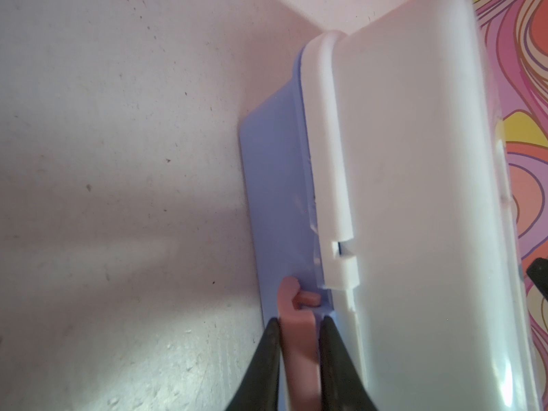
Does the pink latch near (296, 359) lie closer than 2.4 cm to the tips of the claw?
Yes
